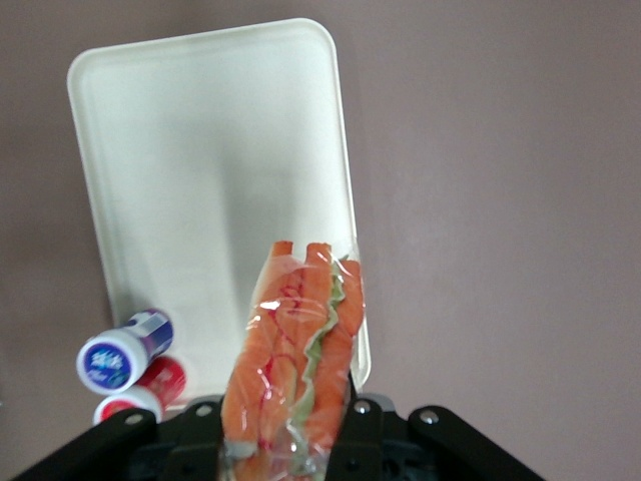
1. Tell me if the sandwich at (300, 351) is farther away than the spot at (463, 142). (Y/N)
N
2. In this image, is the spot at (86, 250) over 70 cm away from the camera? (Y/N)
N
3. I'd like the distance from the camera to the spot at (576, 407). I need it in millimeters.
416
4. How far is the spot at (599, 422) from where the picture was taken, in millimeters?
417
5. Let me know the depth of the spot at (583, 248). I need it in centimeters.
39.0
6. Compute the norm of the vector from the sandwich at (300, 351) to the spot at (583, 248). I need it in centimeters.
37.3
